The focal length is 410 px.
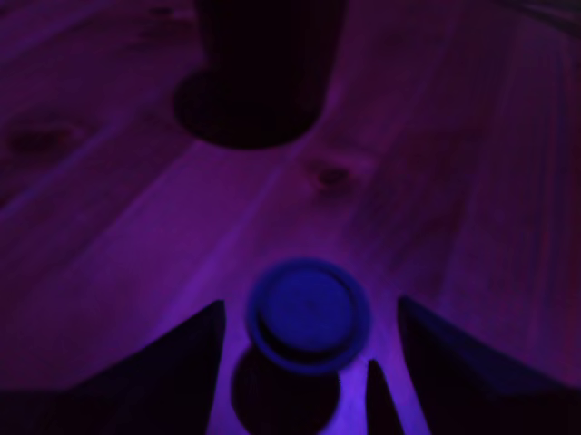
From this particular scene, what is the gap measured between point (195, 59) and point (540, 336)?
241mm

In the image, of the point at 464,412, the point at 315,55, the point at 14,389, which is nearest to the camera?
the point at 464,412

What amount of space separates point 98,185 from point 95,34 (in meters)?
0.143

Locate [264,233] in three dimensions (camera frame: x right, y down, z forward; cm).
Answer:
(-1.3, 0.5, 18.1)

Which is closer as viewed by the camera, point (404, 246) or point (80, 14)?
point (404, 246)

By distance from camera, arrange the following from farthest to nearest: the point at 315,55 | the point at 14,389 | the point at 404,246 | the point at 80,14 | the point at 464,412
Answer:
the point at 80,14 > the point at 315,55 > the point at 404,246 > the point at 14,389 > the point at 464,412

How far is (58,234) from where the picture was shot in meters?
0.173

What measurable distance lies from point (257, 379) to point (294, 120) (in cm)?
14.3

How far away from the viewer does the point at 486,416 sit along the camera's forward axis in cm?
7.6

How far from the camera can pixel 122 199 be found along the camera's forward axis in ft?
0.614

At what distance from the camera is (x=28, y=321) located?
14.9cm

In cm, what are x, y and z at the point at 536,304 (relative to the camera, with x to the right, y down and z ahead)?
(9.9, 3.4, 16.7)

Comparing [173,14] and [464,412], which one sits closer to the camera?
[464,412]

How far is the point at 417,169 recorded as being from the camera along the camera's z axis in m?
0.212

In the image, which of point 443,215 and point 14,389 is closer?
point 14,389

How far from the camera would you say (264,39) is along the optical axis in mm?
192

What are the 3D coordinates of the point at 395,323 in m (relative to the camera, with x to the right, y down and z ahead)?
(0.039, 0.040, 0.157)

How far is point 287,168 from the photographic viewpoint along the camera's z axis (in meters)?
0.207

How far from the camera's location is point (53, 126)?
0.215m

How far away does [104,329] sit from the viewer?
149 millimetres

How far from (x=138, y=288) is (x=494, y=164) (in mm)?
186

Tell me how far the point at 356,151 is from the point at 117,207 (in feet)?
0.398

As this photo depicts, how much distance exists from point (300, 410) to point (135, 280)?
80 millimetres
